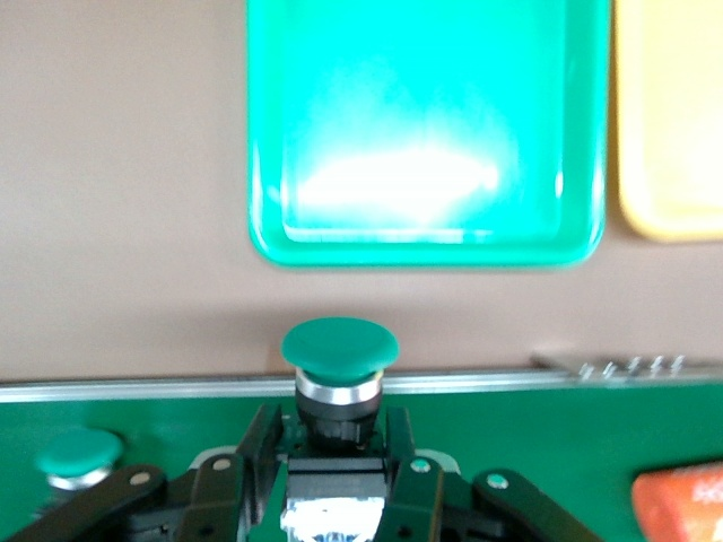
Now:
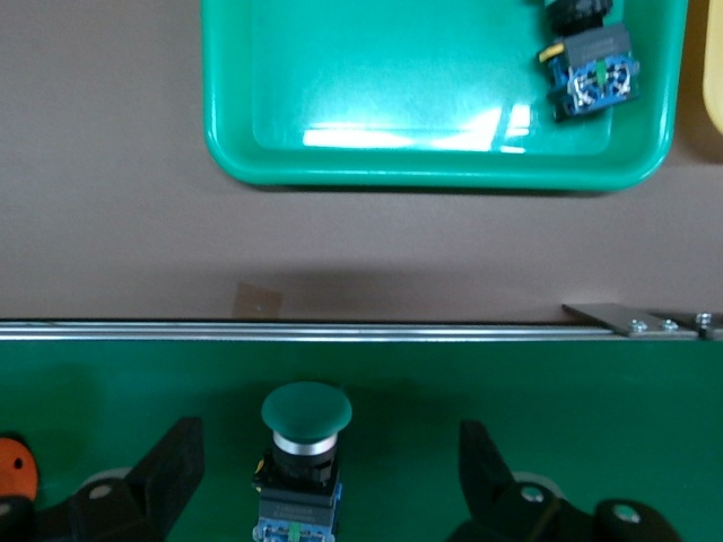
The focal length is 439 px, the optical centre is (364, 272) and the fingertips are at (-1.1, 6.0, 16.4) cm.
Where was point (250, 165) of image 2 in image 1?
[284, 255]
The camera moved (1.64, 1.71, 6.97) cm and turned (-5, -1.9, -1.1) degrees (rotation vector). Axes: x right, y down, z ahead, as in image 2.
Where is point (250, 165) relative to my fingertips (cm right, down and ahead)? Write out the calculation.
In image 1: (284, 255)
Lens distortion: small
Corrected for the turn = (284, 255) rotated by (5, 1.9, 1.1) degrees = (299, 215)
Shift in y = 215 - 165 = 50 px
Pixels from centre = 215 - 272 = -57 px
Depth = (focal length * move down - pixels from centre * move ahead) / shift = (439 * 1.71 - (-57) * 6.97) / 50 = (750.69 - (-397.29)) / 50 = 1147.98 / 50 = 23.0 cm
Right of the camera = (x - centre x) * depth / focal length = (250 - 364) * 23.0 / 439 = -6.0 cm
Down from the camera = (y - centre y) * depth / focal length = (165 - 272) * 23.0 / 439 = -5.6 cm
From the fingertips = (right, down, depth) - fingertips = (-6.0, -5.6, 23.0) - (-1.1, 6.0, 16.4) = (-4.9, -11.6, 6.6) cm
Would closing now pinch that exact spot? no
